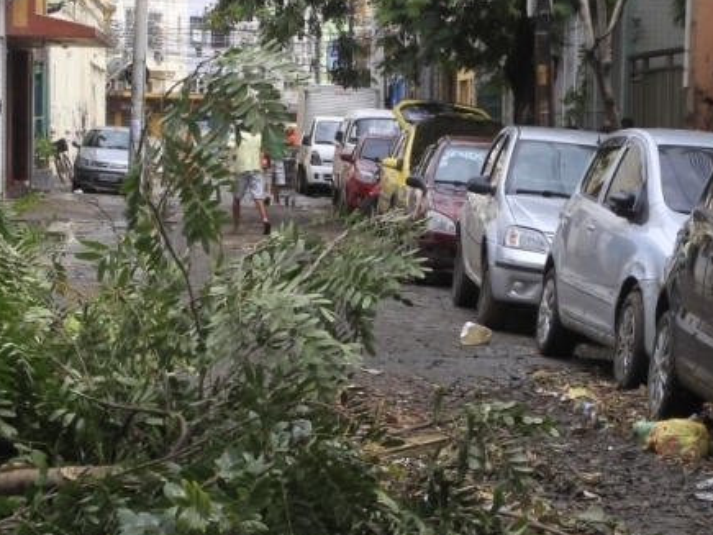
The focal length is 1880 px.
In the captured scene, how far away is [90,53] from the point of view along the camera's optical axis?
2761 inches

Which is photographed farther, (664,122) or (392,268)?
(664,122)

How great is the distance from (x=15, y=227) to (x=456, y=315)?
968cm

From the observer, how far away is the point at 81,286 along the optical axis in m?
6.40

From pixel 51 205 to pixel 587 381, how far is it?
177 inches

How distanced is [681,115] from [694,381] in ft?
68.1

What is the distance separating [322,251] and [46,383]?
87cm

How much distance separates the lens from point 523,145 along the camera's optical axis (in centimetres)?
1573

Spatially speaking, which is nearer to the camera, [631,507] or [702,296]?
[631,507]

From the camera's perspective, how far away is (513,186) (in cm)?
1537

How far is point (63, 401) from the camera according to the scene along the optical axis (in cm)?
541

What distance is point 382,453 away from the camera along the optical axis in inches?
217

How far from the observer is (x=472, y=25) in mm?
30647

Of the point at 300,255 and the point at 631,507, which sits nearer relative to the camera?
the point at 300,255

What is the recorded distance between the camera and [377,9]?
31.7 meters

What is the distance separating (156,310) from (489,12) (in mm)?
25421

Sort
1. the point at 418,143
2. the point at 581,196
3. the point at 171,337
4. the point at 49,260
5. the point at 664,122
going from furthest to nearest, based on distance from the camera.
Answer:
the point at 664,122 > the point at 418,143 > the point at 581,196 > the point at 49,260 > the point at 171,337

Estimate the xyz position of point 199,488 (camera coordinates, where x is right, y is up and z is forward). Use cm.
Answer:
(-38, -54, 460)

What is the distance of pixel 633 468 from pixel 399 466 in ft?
11.5

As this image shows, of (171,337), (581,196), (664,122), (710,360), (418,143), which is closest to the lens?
(171,337)

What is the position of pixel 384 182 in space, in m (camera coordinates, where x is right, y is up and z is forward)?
(0.35, 1.06, 23.63)

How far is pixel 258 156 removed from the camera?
243 inches

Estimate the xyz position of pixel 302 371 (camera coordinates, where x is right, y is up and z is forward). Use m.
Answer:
(-0.14, -0.28, 4.99)
